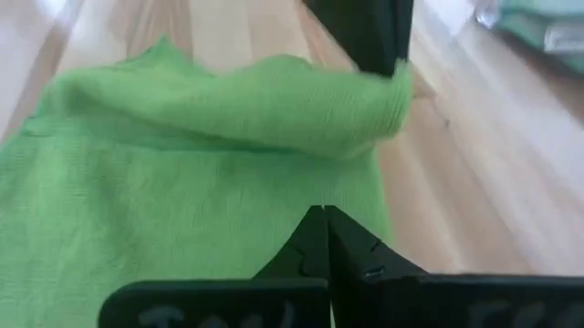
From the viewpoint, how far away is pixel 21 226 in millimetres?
140

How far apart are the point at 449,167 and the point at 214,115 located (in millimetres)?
140

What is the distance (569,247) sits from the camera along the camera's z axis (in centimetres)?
15.3

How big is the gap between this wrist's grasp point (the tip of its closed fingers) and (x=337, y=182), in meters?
0.06

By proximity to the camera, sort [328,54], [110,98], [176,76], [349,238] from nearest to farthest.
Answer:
1. [349,238]
2. [110,98]
3. [176,76]
4. [328,54]

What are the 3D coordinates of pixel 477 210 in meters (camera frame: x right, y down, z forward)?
(0.103, 0.025, 0.162)

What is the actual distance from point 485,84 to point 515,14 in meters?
0.08

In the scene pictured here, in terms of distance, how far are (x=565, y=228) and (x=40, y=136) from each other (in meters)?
0.30

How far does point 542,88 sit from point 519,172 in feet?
0.32

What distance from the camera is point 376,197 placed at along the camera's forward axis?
0.525ft

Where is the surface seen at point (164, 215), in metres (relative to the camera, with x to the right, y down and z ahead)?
(-0.064, 0.025, 0.149)

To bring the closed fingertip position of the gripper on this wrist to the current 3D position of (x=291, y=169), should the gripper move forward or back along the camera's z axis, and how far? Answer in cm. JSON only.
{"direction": "forward", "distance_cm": 5.7}

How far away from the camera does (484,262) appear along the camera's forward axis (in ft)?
0.48

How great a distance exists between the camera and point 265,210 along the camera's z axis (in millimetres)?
153

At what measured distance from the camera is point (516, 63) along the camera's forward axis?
243 mm

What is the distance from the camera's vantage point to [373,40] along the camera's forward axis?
0.10 metres

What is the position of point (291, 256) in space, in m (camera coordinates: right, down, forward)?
(0.000, 0.021, 0.067)

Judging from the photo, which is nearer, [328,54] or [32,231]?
[32,231]

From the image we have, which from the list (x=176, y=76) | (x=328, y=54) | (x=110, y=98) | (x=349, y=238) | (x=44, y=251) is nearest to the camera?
(x=349, y=238)

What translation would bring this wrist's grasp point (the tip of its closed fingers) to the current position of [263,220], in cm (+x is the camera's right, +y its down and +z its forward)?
(-2.5, 1.0, 4.1)

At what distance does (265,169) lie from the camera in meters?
0.17

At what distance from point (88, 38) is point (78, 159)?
12.2 centimetres

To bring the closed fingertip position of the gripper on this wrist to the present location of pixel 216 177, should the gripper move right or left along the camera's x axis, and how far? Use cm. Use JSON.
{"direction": "left", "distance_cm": 5.2}

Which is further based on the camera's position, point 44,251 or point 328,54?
point 328,54

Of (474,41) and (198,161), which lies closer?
(198,161)

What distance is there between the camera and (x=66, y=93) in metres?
0.17

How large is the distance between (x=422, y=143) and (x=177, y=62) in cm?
17.8
